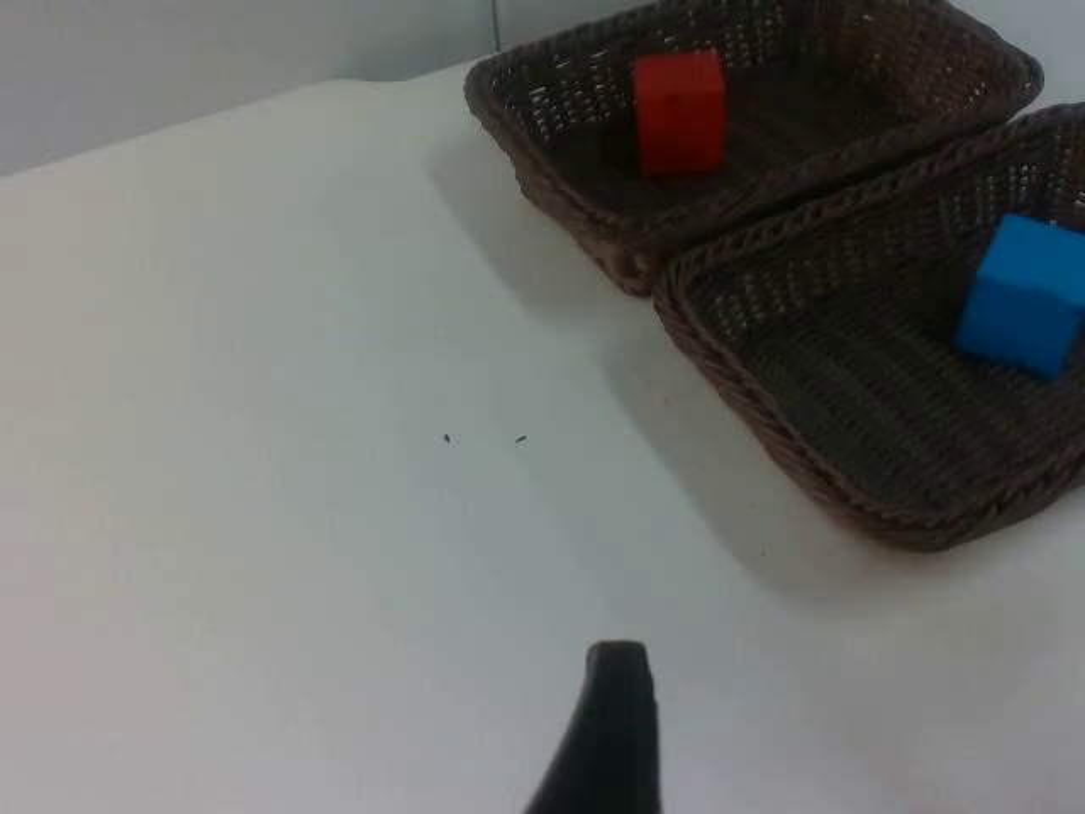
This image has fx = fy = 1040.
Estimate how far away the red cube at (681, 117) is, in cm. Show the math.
Actual span ~ 6.6 cm
Edges: (678, 55), (685, 173)
Span in the image = sqrt((685 - 678)**2 + (173 - 55)**2) = 118 px
Distance from the camera = focal length * actual span / span in the image = 1040 * 6.6 / 118 = 58.2 cm
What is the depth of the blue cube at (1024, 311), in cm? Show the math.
Actual span ~ 6.8 cm
Edges: (1008, 363), (1051, 225)
Span in the image = sqrt((1051 - 1008)**2 + (363 - 225)**2) = 145 px
Distance from the camera = focal length * actual span / span in the image = 1040 * 6.8 / 145 = 48.8 cm
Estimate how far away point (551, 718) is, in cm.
42.0
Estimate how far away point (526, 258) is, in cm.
60.6
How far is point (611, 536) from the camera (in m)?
0.47
